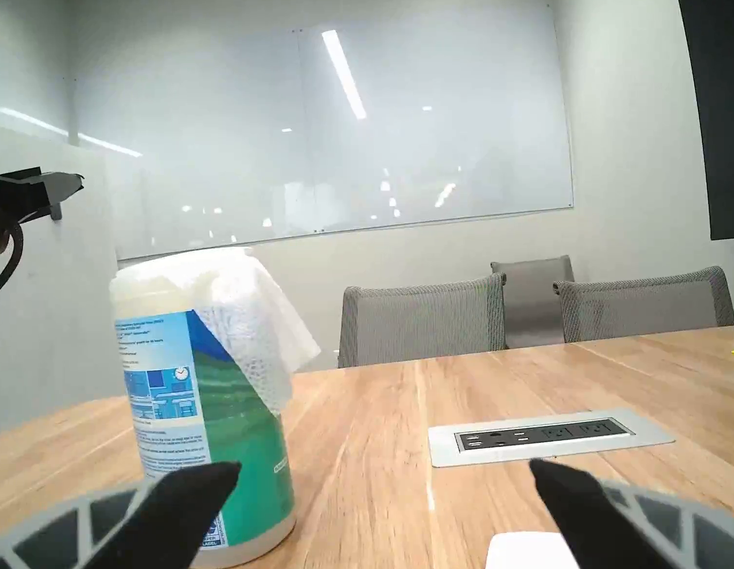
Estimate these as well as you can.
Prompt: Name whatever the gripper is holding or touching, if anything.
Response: nothing

Prompt: Say which is more distant from the camera: pixel (x=31, y=408) or pixel (x=31, y=11).
Response: Pixel (x=31, y=11) sits farther back.

Prompt: Camera distance of pixel (x=452, y=401)? Measure in feet.
Response: Its depth is about 2.2 feet.

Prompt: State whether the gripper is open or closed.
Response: open

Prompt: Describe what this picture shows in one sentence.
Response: A green and white canister with a white wipe sticking out of its top stands on a wooden table with a built-in power outlet panel, with grey mesh chairs and a whiteboard behind it.

Prompt: Which one is more in the foreground, the wipe located at (x=260, y=319) or pixel (x=309, y=218)?
Response: Closer: the wipe located at (x=260, y=319)

Prompt: What's the 3D distance pixel (x=309, y=218) to pixel (x=508, y=220)? Measure in feet.
Response: It comes to 3.8 feet.

